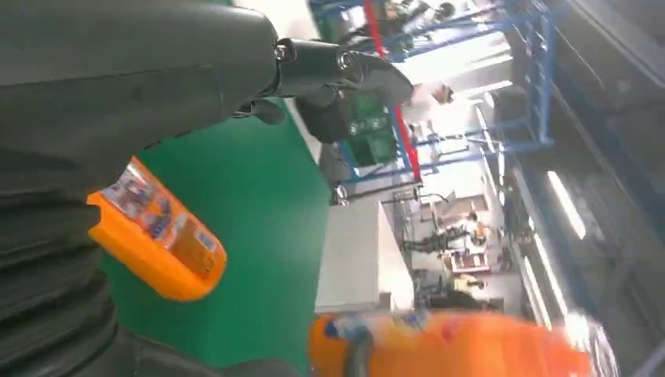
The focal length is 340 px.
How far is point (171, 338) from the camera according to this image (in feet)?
1.174

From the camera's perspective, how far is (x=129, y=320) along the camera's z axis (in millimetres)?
316

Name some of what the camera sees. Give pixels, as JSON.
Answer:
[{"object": "lifted bottle", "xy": [456, 345]}]
